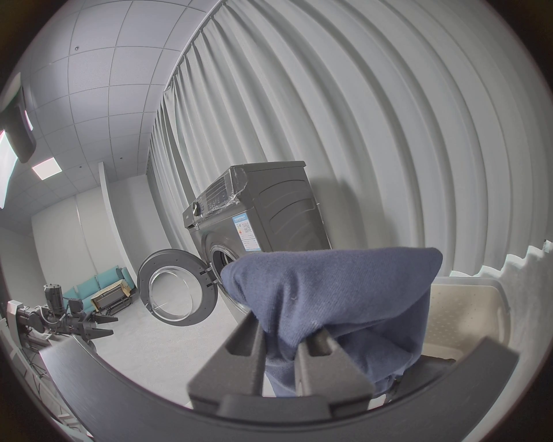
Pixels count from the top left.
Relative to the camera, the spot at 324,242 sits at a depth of 67.8 centimeters.
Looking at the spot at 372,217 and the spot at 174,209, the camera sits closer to the spot at 372,217.
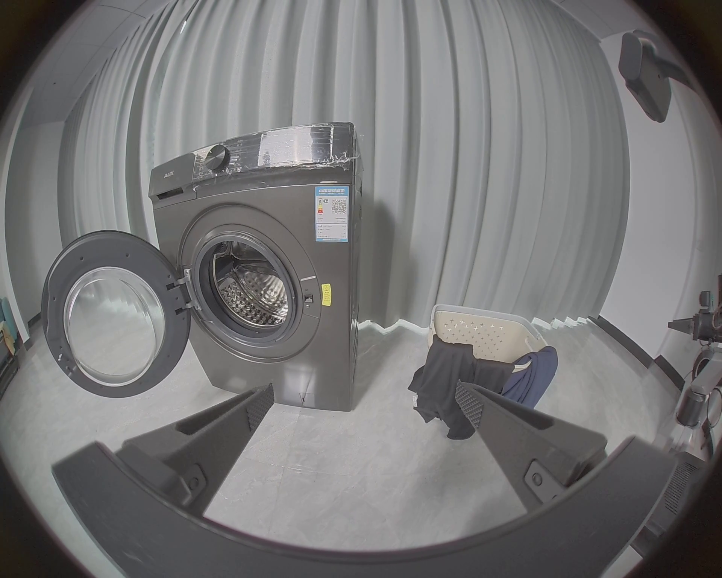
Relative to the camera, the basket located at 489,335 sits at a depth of 66.8 centimeters.
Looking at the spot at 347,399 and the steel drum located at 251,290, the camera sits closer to the spot at 347,399.
